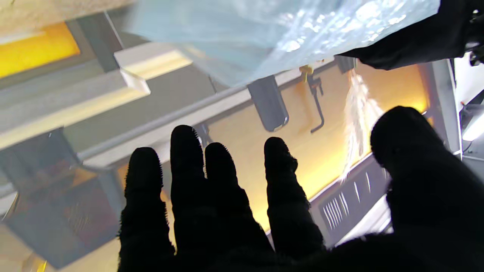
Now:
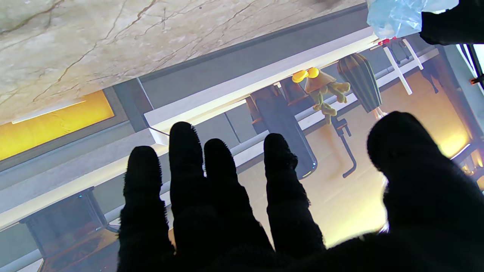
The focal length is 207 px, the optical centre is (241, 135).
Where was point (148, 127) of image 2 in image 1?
[119, 67]
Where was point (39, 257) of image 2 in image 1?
[13, 191]
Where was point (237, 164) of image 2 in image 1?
[212, 114]
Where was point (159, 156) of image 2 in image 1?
[133, 100]
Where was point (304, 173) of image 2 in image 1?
[275, 127]
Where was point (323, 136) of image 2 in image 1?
[298, 93]
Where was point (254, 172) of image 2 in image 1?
[230, 124]
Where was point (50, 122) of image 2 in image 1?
[6, 54]
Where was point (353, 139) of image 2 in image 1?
[324, 99]
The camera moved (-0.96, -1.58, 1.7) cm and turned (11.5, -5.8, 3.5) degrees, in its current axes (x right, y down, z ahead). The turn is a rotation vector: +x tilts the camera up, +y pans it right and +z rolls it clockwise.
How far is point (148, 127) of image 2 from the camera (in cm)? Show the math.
In image 1: (119, 67)
Lens distortion: small
Without the rotation = (119, 67) rotated by (-11.5, 5.8, -3.5) degrees = (147, 119)
Shift in y = 119 - 127 = -8 px, too small to triangulate
Depth by eye ≈ 45.3 cm
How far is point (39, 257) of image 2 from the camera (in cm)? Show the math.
In image 1: (13, 191)
Lens distortion: too large to triangulate
Depth by eye ≈ 35.9 cm
